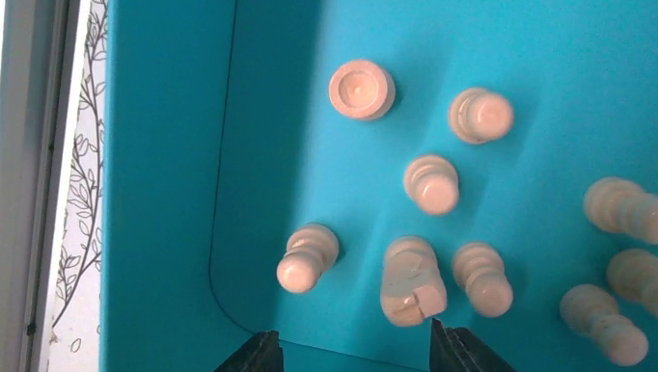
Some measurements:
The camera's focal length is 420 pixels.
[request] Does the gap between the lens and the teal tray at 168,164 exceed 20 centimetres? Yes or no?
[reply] No.
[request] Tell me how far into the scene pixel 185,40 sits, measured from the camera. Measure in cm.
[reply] It's roughly 10.1 centimetres from the lens.
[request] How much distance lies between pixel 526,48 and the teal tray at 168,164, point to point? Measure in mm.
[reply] Approximately 101 millimetres.
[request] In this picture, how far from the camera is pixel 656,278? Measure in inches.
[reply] 4.2 inches or so.
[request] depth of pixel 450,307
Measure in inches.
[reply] Roughly 5.2 inches.
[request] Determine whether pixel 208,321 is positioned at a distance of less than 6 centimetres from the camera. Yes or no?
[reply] No.
